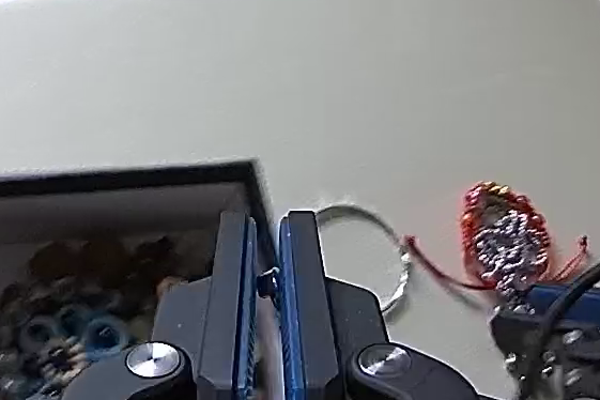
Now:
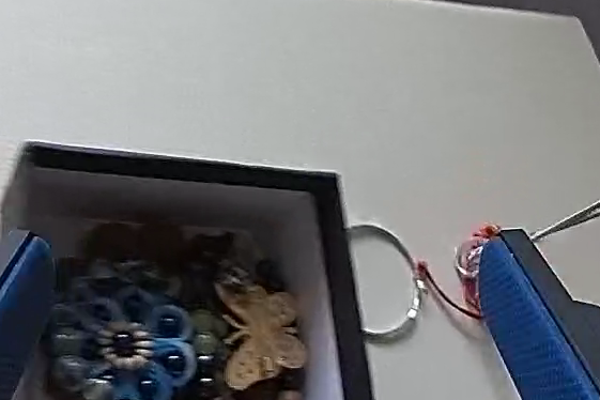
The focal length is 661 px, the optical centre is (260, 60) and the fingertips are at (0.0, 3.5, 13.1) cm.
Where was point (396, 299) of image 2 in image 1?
[380, 278]
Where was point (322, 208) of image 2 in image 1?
[250, 196]
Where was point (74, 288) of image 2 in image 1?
[8, 312]
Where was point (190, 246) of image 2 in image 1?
[132, 255]
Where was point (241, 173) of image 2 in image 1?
[161, 175]
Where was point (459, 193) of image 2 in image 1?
[447, 156]
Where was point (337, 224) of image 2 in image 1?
[261, 211]
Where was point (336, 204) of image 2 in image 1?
[256, 191]
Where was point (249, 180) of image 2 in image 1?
[171, 180]
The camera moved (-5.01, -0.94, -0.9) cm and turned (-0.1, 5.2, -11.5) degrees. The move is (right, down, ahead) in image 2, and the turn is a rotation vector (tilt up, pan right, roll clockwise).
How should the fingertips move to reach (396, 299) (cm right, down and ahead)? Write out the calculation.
In image 1: (380, 278)
Lens distortion: significant, but it mostly cancels in the depth
Corrected for the turn = (380, 278) rotated by (0.1, -5.2, 11.5) degrees = (274, 288)
Parallax in x = 274 - 396 = -122 px
Pixels from centre = 274 - 260 = 14 px
Depth = (focal length * move right - pixels from centre * move ahead) / parallax = (661 * (-5.01) - 14 * (-0.9)) / (-122) = (-3311.61 - (-12.6)) / (-122) = -3299.01 / (-122) = 27.0 cm
Right of the camera ≈ 5.9 cm
Down from the camera ≈ 10.3 cm
Offset = (right, down, depth) - fingertips = (5.9, 10.3, 27.0) - (0.0, 3.5, 13.1) = (5.9, 6.8, 13.9) cm
Between the fingers? no
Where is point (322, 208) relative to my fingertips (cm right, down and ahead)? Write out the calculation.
In image 1: (250, 196)
Lens distortion: small
Corrected for the turn = (250, 196) rotated by (0.1, -5.2, 11.5) degrees = (163, 185)
Parallax in x = 163 - 322 = -159 px
Pixels from centre = 163 - 260 = -97 px
Depth = (focal length * move right - pixels from centre * move ahead) / parallax = (661 * (-5.01) - (-97) * (-0.9)) / (-159) = (-3311.61 - 87.3) / (-159) = -3398.91 / (-159) = 21.4 cm
Right of the camera = (x - centre x) * depth / focal length = (322 - 260) * 21.4 / 661 = 2.0 cm
Down from the camera = (y - centre y) * depth / focal length = (208 - 60) * 21.4 / 661 = 4.8 cm
Offset = (right, down, depth) - fingertips = (2.0, 4.8, 21.4) - (0.0, 3.5, 13.1) = (2.0, 1.3, 8.3) cm
Between the fingers? no
